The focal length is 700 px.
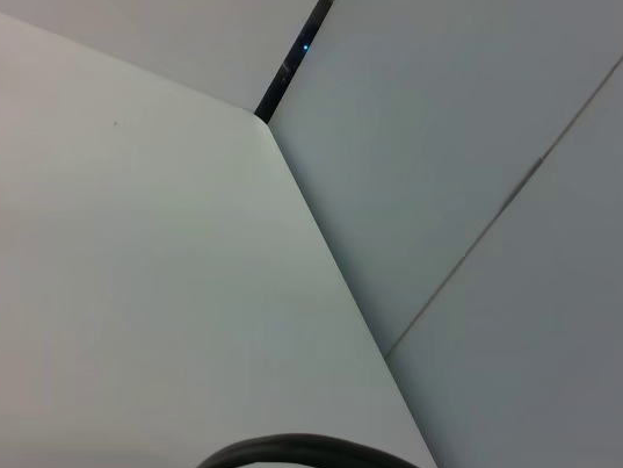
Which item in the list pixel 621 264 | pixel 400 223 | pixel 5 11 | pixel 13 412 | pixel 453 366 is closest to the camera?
pixel 13 412

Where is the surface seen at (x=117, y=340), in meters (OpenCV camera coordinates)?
(-0.119, 0.066, 0.434)

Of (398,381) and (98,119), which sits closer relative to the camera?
(398,381)

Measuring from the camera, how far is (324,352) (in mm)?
546

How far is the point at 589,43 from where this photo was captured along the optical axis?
19.41 inches

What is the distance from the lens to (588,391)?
431 millimetres

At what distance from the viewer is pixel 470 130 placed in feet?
1.882

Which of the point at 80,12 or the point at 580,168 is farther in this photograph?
the point at 80,12

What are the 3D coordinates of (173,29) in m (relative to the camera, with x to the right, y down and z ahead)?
(-0.150, -0.223, 0.775)

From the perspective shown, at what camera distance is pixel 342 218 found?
27.56 inches

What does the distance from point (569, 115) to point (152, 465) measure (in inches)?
14.00

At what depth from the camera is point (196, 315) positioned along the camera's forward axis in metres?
0.496

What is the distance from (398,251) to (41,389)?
1.090ft

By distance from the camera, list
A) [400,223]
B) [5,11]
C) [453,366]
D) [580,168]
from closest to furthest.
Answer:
[580,168] → [453,366] → [400,223] → [5,11]

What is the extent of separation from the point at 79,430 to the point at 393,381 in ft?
0.895

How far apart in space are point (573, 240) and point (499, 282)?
0.217 ft

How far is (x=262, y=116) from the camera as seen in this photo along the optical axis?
90.2cm

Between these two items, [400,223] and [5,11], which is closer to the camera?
[400,223]

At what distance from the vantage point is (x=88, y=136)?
613mm

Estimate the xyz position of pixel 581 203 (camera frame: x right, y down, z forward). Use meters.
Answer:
(0.180, -0.020, 0.468)

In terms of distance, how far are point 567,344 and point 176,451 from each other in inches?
9.91

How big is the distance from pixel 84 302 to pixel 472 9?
40.0 centimetres

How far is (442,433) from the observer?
0.523 metres
